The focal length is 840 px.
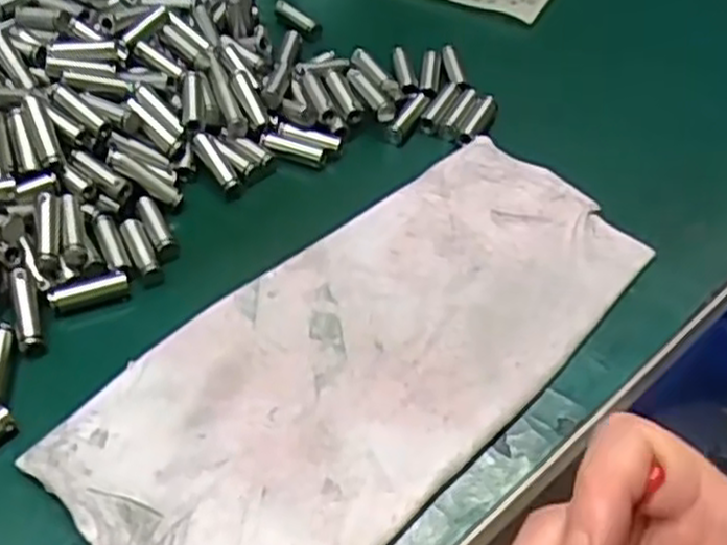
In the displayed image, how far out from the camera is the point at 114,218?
0.908 ft

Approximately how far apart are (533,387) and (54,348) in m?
0.141

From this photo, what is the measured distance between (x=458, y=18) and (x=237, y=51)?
10.9cm

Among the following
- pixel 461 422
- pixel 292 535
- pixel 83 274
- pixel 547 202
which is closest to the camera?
pixel 292 535

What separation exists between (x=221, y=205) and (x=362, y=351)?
0.081 m

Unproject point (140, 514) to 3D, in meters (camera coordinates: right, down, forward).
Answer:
(-0.055, 0.060, 0.205)

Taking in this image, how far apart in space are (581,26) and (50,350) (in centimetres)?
26.5

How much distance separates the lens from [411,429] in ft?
0.754

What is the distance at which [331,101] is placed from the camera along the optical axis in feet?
1.016

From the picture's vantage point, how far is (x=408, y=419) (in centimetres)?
23.2

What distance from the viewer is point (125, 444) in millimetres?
217

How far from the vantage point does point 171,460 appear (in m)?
0.216

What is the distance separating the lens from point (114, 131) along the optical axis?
0.286 meters

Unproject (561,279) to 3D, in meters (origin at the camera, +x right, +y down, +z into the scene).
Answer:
(0.062, 0.002, 0.266)

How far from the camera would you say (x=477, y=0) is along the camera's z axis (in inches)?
14.72

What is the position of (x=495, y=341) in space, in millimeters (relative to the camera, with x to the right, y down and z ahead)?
(39, 21, 250)

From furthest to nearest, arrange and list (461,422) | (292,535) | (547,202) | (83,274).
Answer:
(547,202)
(83,274)
(461,422)
(292,535)

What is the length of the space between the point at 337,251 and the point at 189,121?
0.073 meters

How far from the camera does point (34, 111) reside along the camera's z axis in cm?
27.2

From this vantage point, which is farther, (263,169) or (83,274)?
(263,169)

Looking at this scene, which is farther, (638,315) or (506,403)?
(638,315)

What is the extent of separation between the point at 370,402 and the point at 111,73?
15.7 centimetres

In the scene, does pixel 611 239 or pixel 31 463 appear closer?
pixel 31 463
